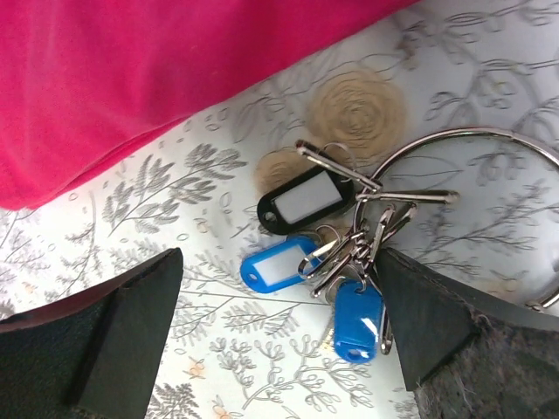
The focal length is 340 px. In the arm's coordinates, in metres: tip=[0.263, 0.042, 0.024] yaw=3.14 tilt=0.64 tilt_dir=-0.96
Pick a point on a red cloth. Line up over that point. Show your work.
Red cloth: pixel (100, 74)
Spot straight below the gripper: (293, 242)
Gap right in the image ≈ -0.080 m
Gap up in the image ≈ 0.075 m
Image right, in the arm's axes = (cos(yaw), sin(yaw)) = (cos(3.14), sin(3.14)) = (-1.000, 0.002)
Image up, in the arm's axes = (-sin(yaw), cos(yaw)) = (-0.002, -1.000)
Move = gap right × image right + gap up × image up = -0.080 × (-1.000, 0.002) + 0.075 × (-0.002, -1.000) = (0.080, -0.075) m
Target = tip + move = (0.263, 0.042) + (0.080, -0.075) = (0.343, -0.033) m
Length of the move = √(0.080² + (-0.075)²) = 0.110 m
Already lined up (within 0.02 m)? 0.110 ≥ 0.02, so no
